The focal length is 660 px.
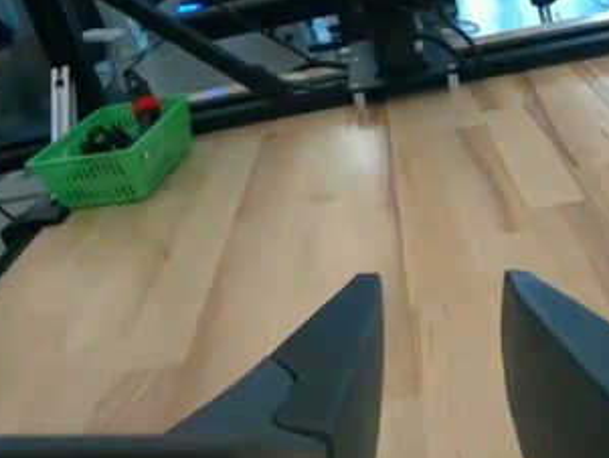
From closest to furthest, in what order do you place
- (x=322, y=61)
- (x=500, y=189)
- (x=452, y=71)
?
1. (x=500, y=189)
2. (x=452, y=71)
3. (x=322, y=61)

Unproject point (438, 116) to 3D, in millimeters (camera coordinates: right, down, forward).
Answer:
(138, -115, 658)

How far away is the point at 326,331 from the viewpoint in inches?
3.19

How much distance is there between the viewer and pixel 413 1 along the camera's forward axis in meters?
0.69

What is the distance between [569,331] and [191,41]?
2.346 ft

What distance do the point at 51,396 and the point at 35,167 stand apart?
28.8cm

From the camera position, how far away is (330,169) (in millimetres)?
606

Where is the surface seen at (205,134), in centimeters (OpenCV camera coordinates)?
(-11.3, -11.0, 77.9)

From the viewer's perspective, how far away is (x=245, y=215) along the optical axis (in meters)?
0.56

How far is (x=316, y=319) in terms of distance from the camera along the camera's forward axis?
85 millimetres

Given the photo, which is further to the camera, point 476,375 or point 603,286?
point 603,286

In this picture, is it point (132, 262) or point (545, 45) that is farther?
point (545, 45)

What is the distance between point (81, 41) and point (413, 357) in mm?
570

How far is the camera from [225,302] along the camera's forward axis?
45.7 centimetres

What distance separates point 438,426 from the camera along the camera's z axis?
1.031 ft

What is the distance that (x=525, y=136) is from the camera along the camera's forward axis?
56.4 cm

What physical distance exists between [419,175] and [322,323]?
478mm
